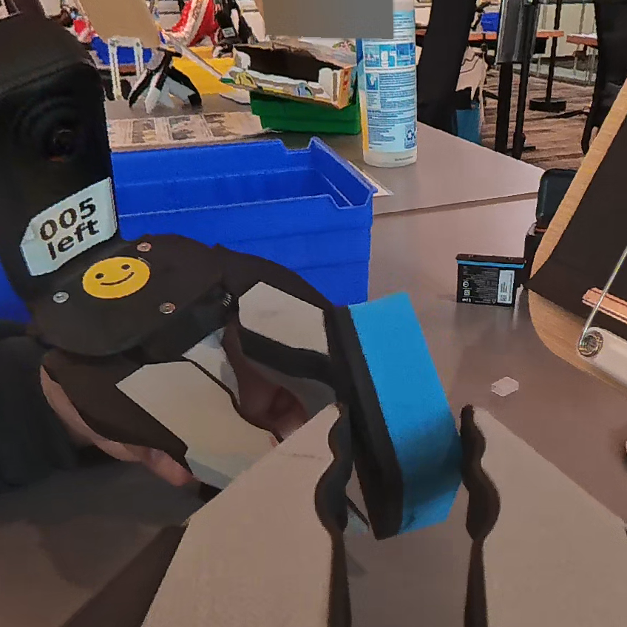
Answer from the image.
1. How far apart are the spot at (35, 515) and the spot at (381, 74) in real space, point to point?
about 77.7 centimetres
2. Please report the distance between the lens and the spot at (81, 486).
about 34.4 centimetres
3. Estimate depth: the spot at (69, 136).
about 23.0 centimetres
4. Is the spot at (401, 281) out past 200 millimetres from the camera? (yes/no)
yes
